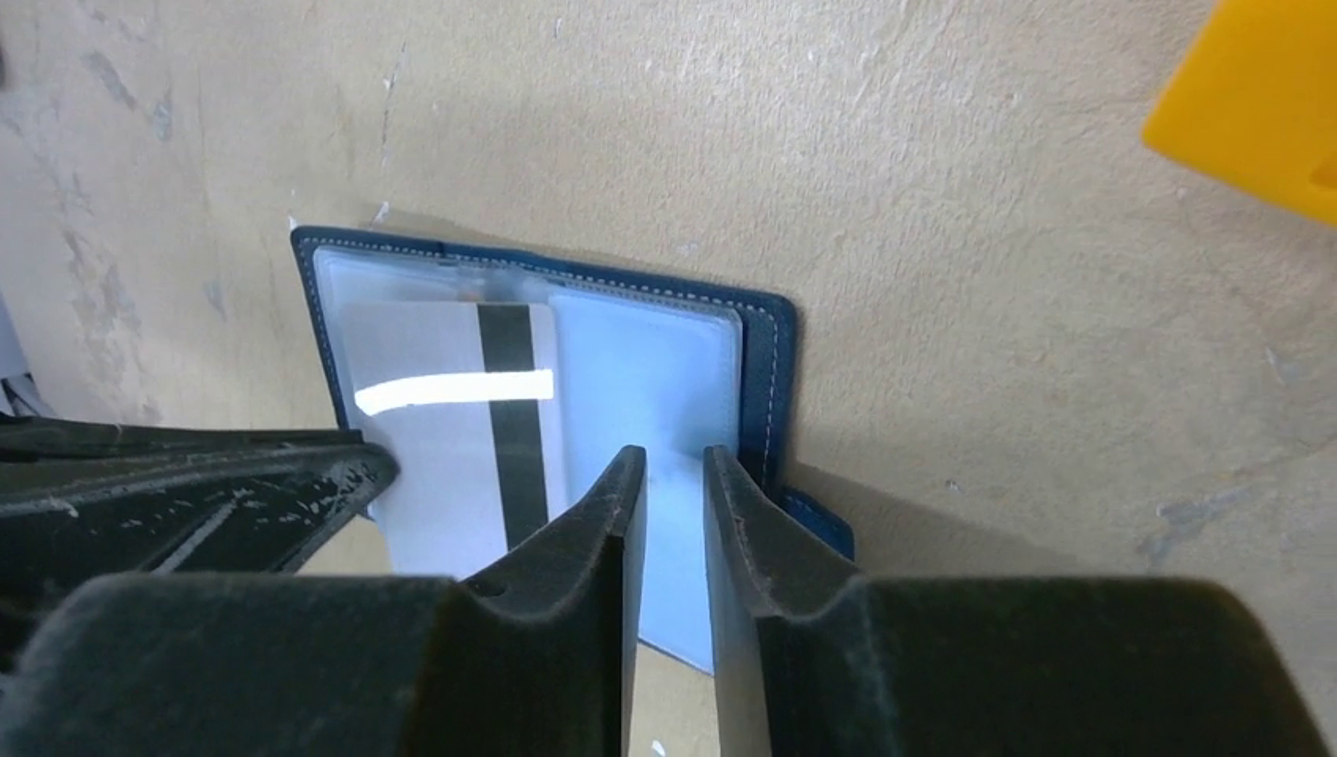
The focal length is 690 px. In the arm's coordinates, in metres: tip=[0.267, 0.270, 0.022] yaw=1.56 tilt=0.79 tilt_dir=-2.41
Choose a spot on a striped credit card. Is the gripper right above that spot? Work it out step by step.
Striped credit card: pixel (453, 361)
Going straight down, the gripper lands at: (694, 446)
Offset right in the picture ≈ -0.065 m
Offset up in the picture ≈ 0.012 m
Picture right, in the arm's axes = (cos(yaw), sin(yaw)) = (cos(1.56), sin(1.56)) = (0.011, 1.000)
Picture up, in the arm's axes = (-sin(yaw), cos(yaw)) = (-1.000, 0.011)
Move = offset right × picture right + offset up × picture up = -0.065 × (0.011, 1.000) + 0.012 × (-1.000, 0.011) = (-0.013, -0.065) m
Goal = tip + move = (0.267, 0.270) + (-0.013, -0.065) = (0.254, 0.205) m
Distance to move = √((-0.013)² + (-0.065)²) = 0.066 m
Lined up (within 0.02 m)? 0.066 ≥ 0.02, so no
